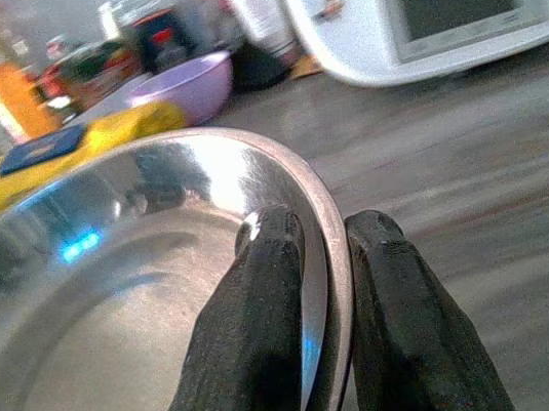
In this picture, how far from the camera is point (11, 170)?
A) 11.4 cm
B) 75.9 cm
C) 21.4 cm
D) 40.3 cm
D
Can you tell if point (432, 145) is closer to the camera than point (5, 358)?
A) Yes
B) No
B
does the camera sit more than 30 cm from point (536, 387)
A) Yes
B) No
B
I wonder if point (67, 59) is further away from the camera than point (414, 167).
A) No
B) Yes
B
